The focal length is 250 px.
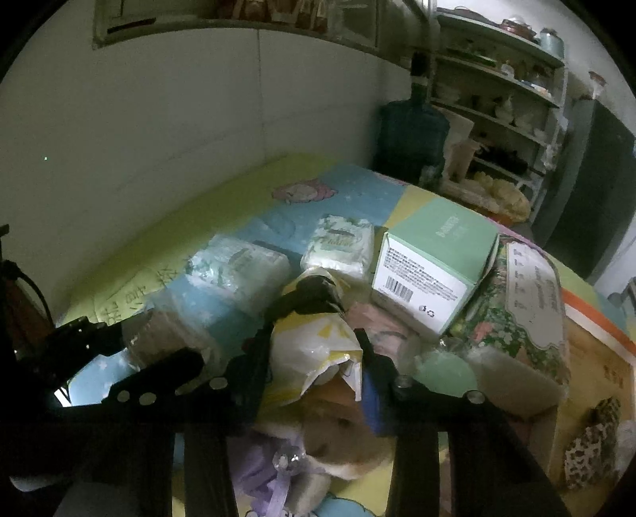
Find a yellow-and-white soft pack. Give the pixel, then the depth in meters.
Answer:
(313, 350), 0.095 meters

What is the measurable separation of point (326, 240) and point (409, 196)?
0.598 ft

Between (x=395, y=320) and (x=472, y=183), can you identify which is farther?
(x=472, y=183)

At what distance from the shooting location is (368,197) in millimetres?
309

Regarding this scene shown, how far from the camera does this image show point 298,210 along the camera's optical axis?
284 mm

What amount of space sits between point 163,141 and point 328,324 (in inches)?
11.90

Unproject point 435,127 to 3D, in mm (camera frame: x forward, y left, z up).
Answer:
(667, -426, 501)

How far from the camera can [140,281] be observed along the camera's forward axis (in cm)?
20.4

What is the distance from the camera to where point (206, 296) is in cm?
19.3

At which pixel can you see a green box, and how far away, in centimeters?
(433, 259), 12.9 centimeters

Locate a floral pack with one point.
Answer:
(524,310)

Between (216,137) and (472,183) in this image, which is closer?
(216,137)

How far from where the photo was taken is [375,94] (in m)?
0.669

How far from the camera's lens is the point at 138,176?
0.229 metres

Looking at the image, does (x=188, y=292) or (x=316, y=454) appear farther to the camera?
(x=188, y=292)

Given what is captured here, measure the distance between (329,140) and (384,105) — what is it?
0.396m

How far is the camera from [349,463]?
0.085m

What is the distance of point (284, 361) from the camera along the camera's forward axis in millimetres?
96

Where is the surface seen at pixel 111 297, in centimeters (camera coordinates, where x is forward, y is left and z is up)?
(18.8, 20.6, -2.7)

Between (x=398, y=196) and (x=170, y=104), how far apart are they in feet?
1.089
